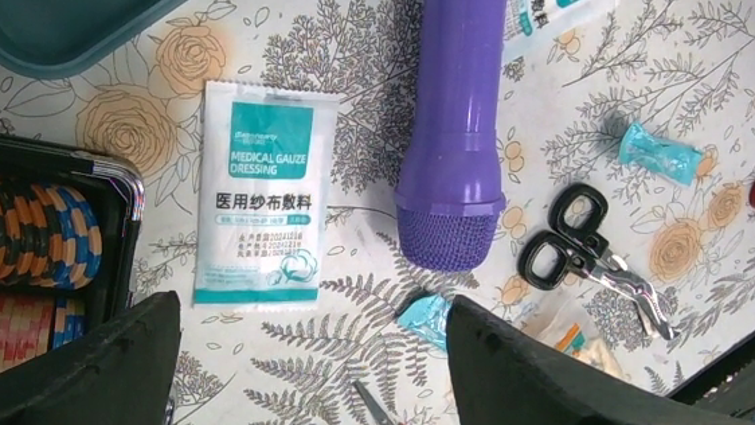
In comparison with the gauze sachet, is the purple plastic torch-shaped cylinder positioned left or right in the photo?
right
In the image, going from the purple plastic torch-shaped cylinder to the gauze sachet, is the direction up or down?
up
